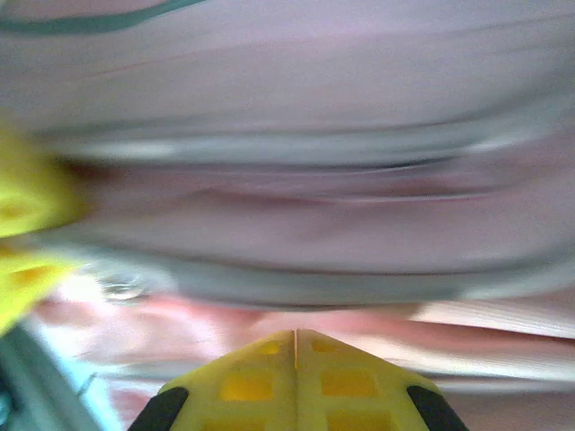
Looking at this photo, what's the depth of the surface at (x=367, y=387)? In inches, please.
2.7 in

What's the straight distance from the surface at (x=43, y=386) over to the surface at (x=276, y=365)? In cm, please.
32.8 cm

